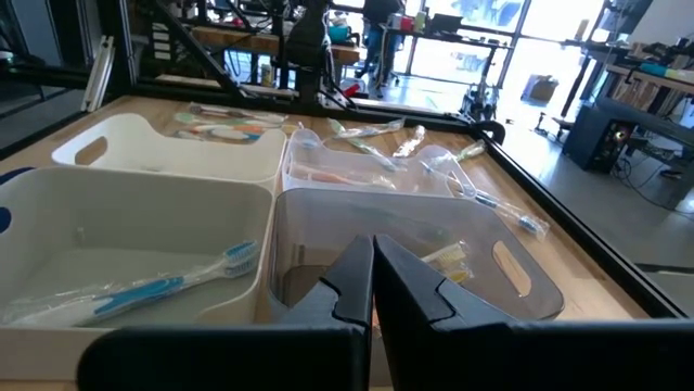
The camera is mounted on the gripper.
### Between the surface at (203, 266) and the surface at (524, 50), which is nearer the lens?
The surface at (203, 266)

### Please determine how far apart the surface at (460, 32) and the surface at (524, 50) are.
~2.4ft

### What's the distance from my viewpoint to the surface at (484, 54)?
~12.3ft

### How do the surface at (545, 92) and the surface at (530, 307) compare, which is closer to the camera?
The surface at (530, 307)

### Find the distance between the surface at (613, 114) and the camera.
~9.3ft

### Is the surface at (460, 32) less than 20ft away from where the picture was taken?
Yes

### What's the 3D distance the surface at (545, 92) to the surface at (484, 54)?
~2.8ft

